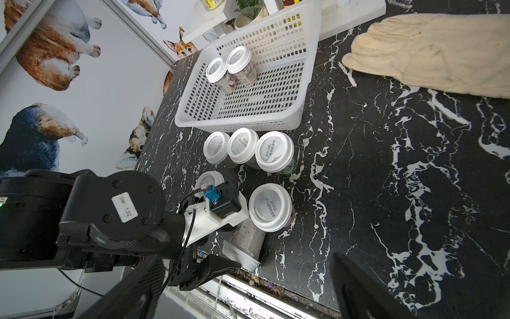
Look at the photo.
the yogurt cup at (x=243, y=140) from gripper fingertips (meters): 0.285
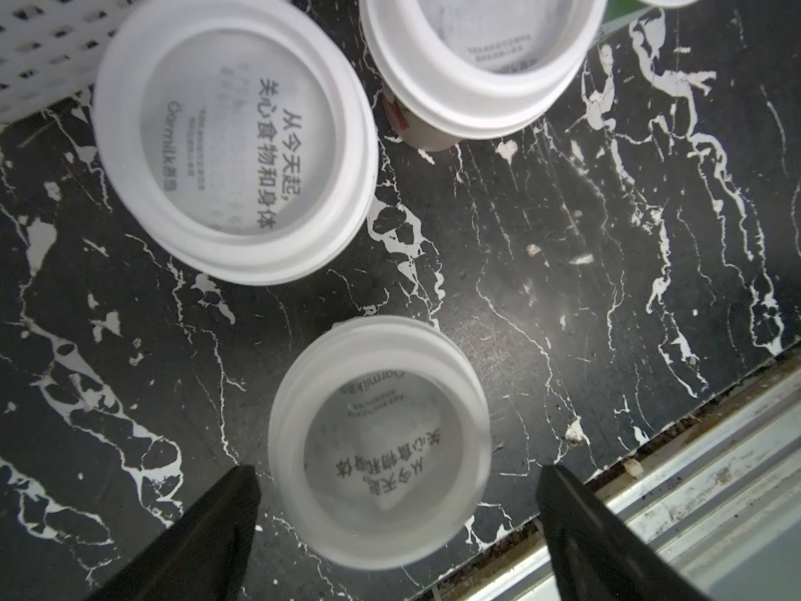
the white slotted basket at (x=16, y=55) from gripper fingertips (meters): 0.170
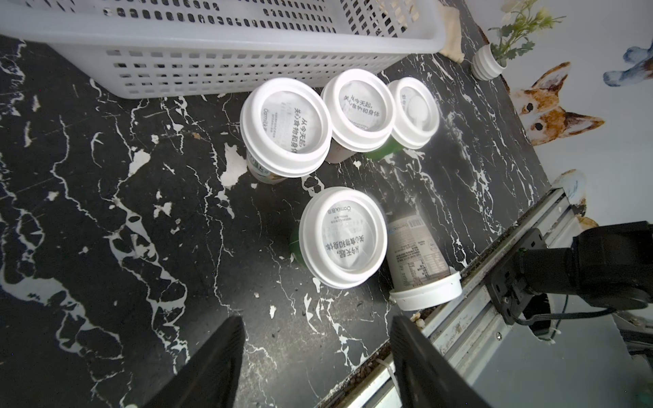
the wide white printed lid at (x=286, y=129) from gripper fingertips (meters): 0.131
